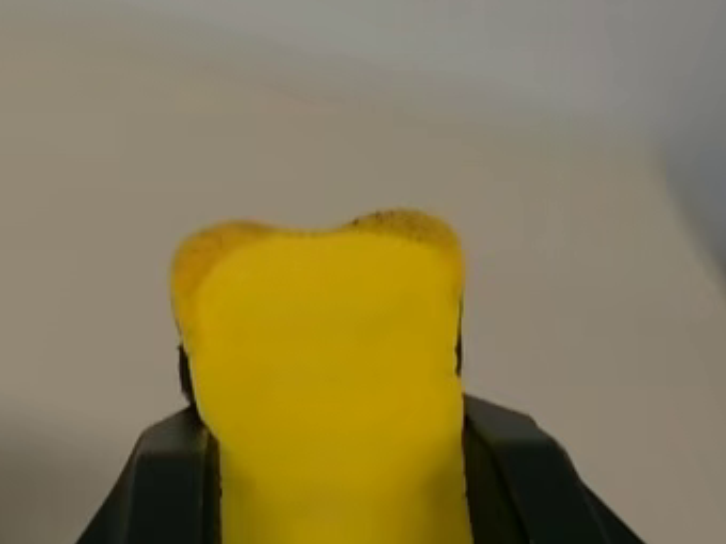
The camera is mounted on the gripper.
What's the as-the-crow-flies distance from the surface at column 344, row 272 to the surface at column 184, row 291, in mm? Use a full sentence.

The direct distance between the surface at column 344, row 272 and the surface at column 184, row 291 works out to 17 mm.

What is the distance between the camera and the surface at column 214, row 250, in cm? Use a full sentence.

The range from the camera to the surface at column 214, row 250 is 9.2 cm.

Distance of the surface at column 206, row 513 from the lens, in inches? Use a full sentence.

The surface at column 206, row 513 appears at a camera distance of 2.9 in.

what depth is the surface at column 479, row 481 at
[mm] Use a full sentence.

The distance from the camera to the surface at column 479, row 481 is 84 mm.

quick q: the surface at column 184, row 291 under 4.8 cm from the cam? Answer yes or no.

no

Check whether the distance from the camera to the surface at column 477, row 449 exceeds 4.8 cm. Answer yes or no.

yes

